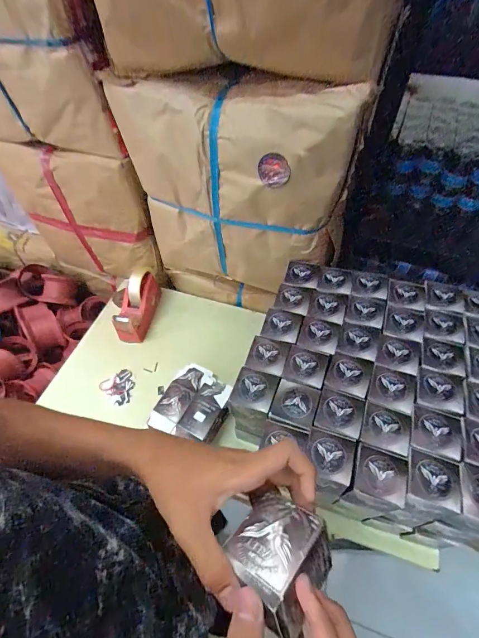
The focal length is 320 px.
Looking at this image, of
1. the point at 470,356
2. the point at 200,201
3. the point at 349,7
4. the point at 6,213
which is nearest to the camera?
the point at 349,7

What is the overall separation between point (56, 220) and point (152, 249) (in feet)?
0.817

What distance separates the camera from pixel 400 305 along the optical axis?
543 mm

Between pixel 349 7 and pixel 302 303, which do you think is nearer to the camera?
pixel 349 7

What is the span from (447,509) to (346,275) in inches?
14.65

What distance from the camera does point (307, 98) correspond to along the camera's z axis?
0.422 meters

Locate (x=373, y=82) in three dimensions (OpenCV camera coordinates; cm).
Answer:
(16.1, -28.3, 38.8)

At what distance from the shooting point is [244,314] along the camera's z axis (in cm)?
79.5

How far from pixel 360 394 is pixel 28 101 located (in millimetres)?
747

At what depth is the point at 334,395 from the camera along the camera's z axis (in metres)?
0.460

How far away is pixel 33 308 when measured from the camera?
923mm

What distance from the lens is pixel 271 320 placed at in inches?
21.48

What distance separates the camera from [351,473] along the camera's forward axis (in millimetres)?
401

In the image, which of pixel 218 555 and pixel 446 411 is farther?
pixel 446 411

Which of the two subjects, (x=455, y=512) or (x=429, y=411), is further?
(x=429, y=411)

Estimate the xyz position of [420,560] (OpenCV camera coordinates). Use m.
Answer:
(0.294, 0.391, 0.525)

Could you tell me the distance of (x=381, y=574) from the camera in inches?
53.15

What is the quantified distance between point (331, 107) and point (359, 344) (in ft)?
1.082

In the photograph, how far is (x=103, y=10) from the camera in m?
0.447

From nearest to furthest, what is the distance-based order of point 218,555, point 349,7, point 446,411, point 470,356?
point 218,555
point 349,7
point 446,411
point 470,356

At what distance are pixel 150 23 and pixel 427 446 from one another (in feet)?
2.326

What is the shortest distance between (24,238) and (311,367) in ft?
3.346

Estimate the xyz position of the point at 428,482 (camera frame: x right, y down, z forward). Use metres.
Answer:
(0.229, 0.198, 0.393)
